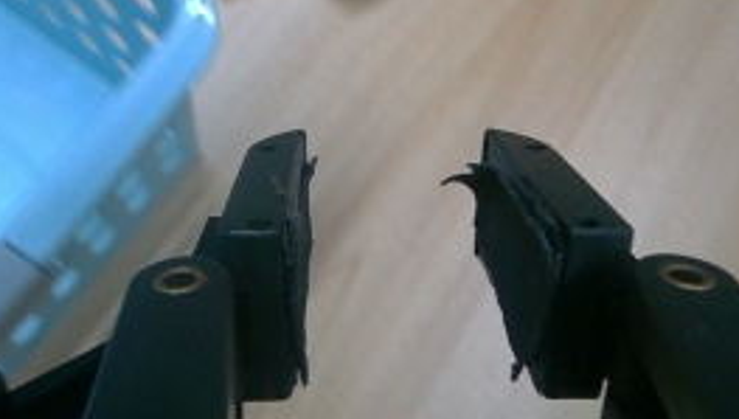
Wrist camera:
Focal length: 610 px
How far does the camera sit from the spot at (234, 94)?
0.207 metres
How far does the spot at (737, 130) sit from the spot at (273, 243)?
0.224 metres
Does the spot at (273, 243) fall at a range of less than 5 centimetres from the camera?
No
